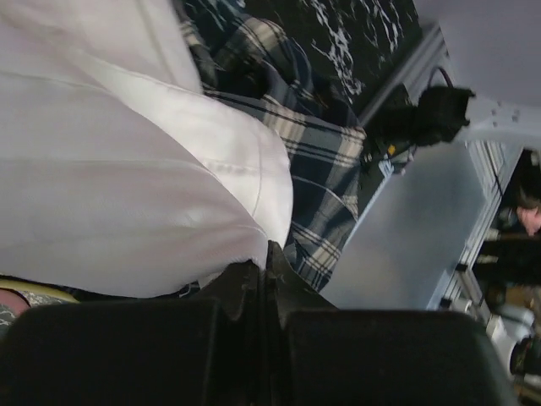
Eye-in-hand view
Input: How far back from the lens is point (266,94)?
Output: 11.7 inches
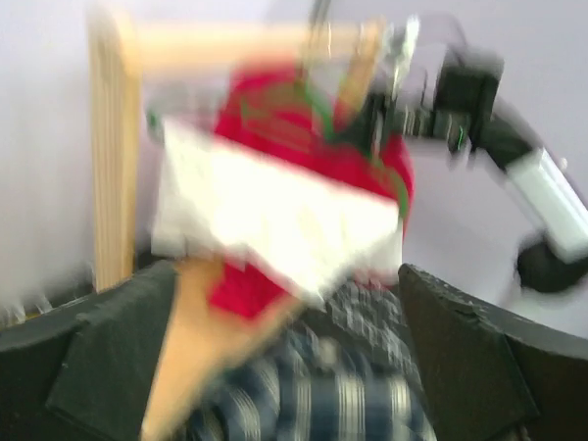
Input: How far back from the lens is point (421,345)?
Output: 4.9 inches
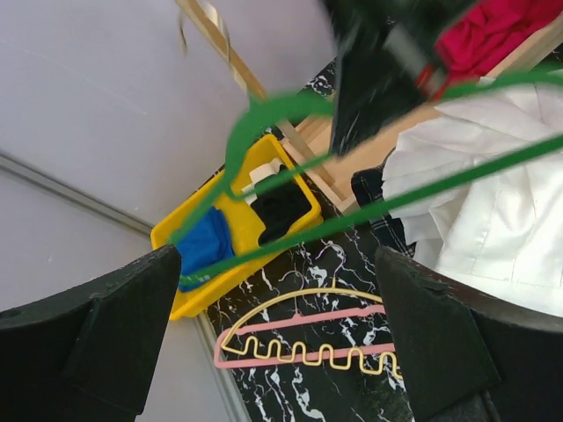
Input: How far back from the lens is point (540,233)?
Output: 12.1 inches
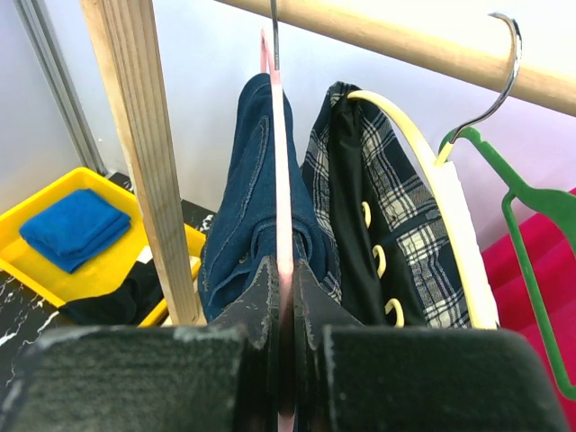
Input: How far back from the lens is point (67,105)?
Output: 27.6 inches
